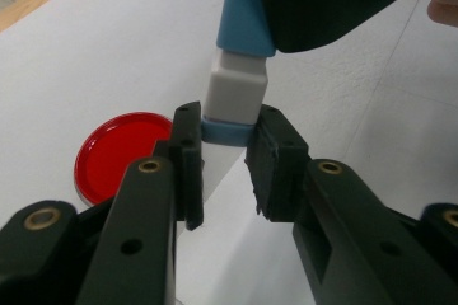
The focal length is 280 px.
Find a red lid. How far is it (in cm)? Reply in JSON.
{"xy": [121, 142], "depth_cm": 19.4}
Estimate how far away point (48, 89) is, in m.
0.255
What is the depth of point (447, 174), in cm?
16.7
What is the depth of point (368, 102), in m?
0.204
